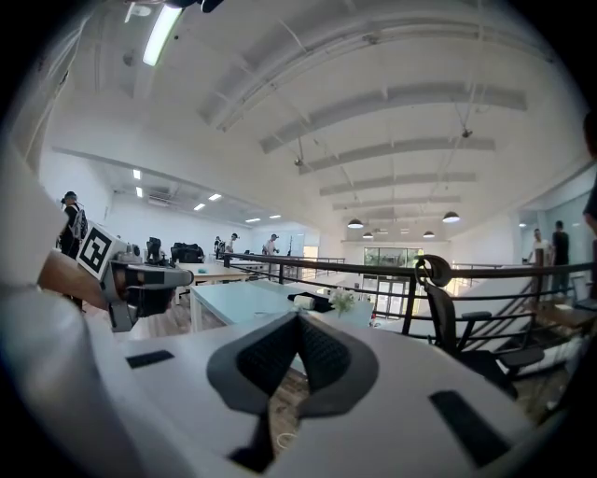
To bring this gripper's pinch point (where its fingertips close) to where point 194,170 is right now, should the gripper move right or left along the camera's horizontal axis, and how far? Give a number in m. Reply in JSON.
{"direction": "left", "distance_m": 1.850}

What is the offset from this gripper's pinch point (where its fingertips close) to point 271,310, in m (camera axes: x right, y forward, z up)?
(-0.158, 0.646, -0.347)

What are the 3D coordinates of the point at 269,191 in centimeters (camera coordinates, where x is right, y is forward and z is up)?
(-80.6, 344.1, 124.5)

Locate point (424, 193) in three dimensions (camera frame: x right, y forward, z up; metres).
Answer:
(4.548, 4.039, 1.722)

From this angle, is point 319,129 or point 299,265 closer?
point 299,265

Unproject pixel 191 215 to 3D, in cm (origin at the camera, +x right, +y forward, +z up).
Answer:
(-464.9, 509.5, 108.8)

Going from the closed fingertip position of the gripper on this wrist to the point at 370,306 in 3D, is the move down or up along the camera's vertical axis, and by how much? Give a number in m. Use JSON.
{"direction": "down", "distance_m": 0.409}

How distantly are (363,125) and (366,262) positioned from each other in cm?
568.0

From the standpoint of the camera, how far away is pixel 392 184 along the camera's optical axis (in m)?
3.960

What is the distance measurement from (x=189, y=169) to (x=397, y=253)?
7.601m

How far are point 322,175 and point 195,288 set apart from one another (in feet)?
14.941

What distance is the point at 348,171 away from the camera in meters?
4.052

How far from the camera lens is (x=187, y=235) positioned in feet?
16.203

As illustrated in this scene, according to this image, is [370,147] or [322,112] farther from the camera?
[370,147]

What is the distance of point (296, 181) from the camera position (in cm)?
428.6

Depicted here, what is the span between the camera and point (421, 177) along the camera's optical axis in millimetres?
3409

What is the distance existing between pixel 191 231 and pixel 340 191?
6.230m

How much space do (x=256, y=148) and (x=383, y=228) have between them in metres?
5.962

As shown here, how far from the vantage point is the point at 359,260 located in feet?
21.394

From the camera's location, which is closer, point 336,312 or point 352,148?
point 336,312

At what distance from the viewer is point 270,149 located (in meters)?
3.010

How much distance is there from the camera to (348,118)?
1.968 metres

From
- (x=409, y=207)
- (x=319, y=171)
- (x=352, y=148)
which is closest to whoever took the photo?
(x=352, y=148)

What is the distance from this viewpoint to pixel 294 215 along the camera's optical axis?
4319 mm

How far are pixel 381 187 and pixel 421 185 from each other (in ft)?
4.626

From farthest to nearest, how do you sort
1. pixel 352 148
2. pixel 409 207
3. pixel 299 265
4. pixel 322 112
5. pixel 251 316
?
pixel 409 207
pixel 352 148
pixel 322 112
pixel 299 265
pixel 251 316

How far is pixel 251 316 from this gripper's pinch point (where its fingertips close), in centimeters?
66.4
